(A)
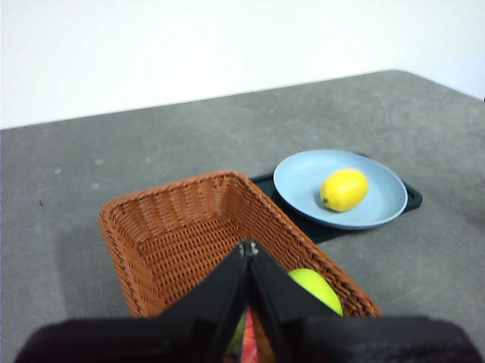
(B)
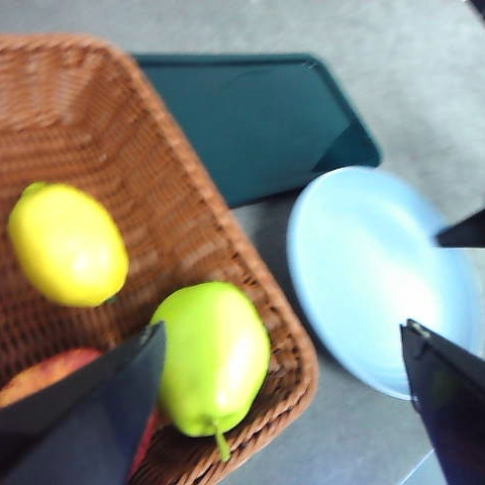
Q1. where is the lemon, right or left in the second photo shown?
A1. left

